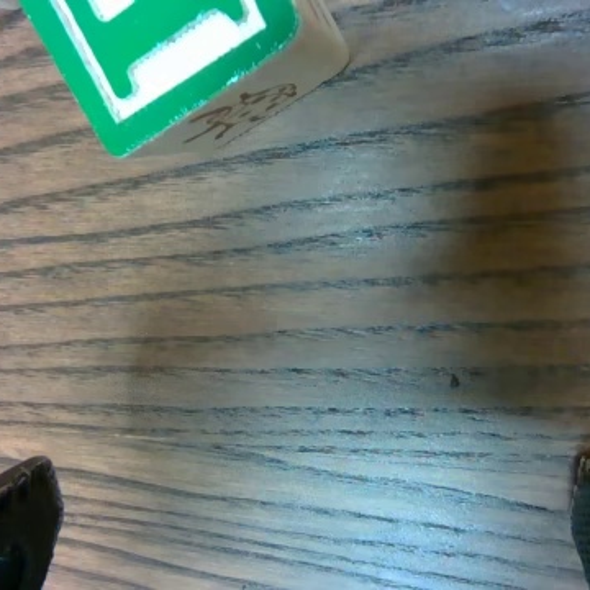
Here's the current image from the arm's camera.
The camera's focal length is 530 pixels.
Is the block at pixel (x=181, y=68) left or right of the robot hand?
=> left
